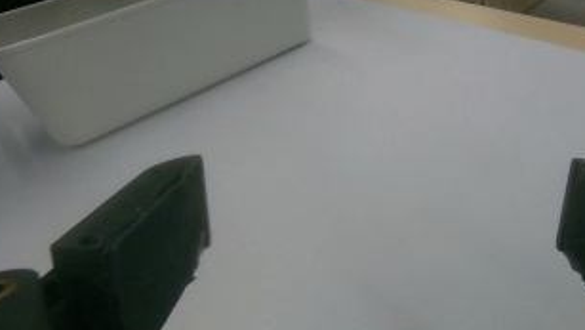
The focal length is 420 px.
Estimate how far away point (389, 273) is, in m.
0.219
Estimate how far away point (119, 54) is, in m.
0.325
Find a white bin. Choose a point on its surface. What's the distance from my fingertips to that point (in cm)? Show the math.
Where the fingertips would meet: at (377, 171), depth ≈ 11.2 cm
White bin: at (105, 52), depth ≈ 31.9 cm
Forward = object depth − fingertip depth = 31.9 − 11.2 = 20.7 cm
Right of the fingertips ≈ -19.3 cm
Down from the fingertips ≈ -8.0 cm
Straight-line distance = √(forward² + right² + down²) = √(20.7² + (-19.3)² + (-8.0)²) = 29.4 cm
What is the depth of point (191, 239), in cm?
8.0
